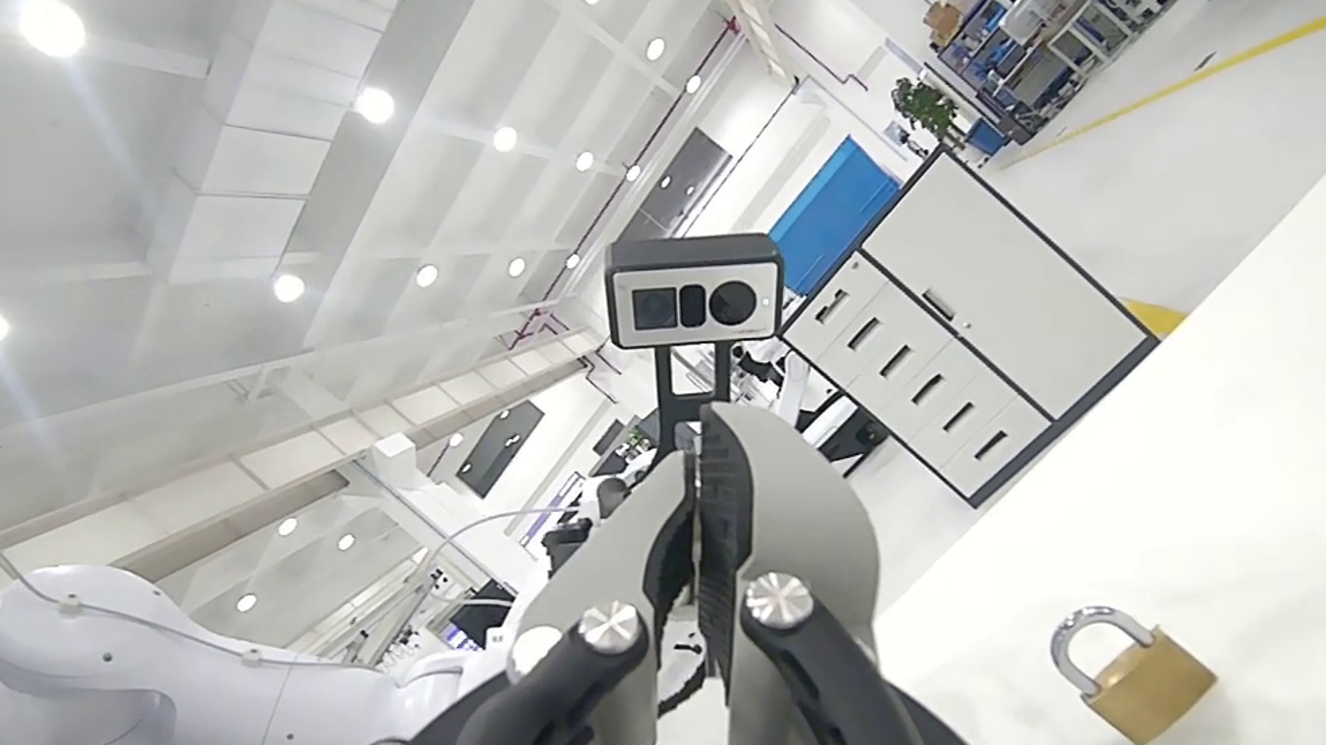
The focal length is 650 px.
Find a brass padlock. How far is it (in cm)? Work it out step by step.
Location: (1135, 678)
Endpoints: (1065, 619), (1182, 716)
Span in the image = sqrt((1182 - 1065)**2 + (716 - 619)**2) = 152 px
True span ~ 6.3 cm
Depth = focal length * true span / span in the image = 650 * 6.3 / 152 = 26.9 cm
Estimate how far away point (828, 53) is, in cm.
584.3
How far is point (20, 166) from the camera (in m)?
2.341
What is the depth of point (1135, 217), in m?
2.722
